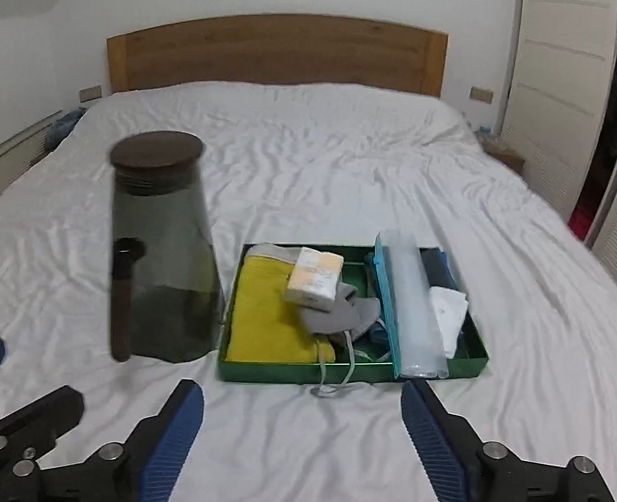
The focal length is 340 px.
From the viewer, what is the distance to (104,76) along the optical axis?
1458 mm

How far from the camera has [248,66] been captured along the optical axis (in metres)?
1.458

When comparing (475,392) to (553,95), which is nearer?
(475,392)

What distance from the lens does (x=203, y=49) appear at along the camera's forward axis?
4.587 feet

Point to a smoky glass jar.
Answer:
(166, 261)

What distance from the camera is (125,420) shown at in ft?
0.830

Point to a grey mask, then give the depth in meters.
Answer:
[340, 313], 0.344 meters

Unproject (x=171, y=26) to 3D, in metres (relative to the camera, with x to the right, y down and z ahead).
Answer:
(-0.669, -1.162, 1.323)

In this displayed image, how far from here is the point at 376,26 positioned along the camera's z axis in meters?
1.378

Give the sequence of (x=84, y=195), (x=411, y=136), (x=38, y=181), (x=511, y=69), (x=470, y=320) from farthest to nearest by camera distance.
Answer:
(x=511, y=69) → (x=411, y=136) → (x=38, y=181) → (x=84, y=195) → (x=470, y=320)

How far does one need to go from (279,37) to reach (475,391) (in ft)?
5.391

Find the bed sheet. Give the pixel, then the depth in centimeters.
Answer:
(297, 495), 21.6 centimeters

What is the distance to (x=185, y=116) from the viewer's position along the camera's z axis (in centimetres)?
110.5

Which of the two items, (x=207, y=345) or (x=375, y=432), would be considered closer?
(x=375, y=432)

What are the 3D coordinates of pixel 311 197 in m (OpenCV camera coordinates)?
(0.006, -0.100, 0.633)

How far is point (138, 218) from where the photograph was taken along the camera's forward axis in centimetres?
24.9

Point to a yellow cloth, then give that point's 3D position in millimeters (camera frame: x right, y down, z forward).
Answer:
(267,316), at (-45, 71, 367)

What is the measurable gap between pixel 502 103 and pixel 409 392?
2154mm

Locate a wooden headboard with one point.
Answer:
(275, 51)

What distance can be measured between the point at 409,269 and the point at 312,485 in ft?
0.900

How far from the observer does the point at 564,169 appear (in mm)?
1222

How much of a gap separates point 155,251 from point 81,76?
194.1cm

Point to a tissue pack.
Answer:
(316, 277)
